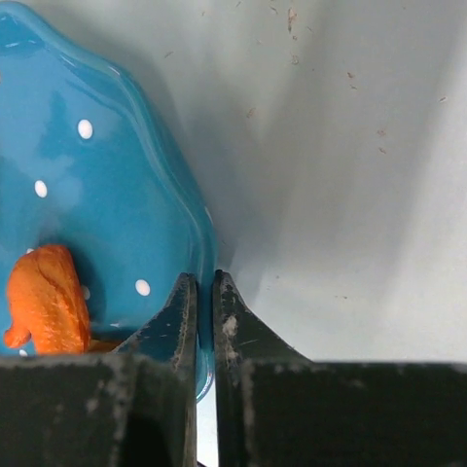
Do we move right or left to line up with the blue plate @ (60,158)?
[A] left [B] right
Answer: [A] left
How much reach is still needed along the approach axis to get level with the blue plate?
[A] 48 mm [B] 30 mm
Answer: [A] 48 mm
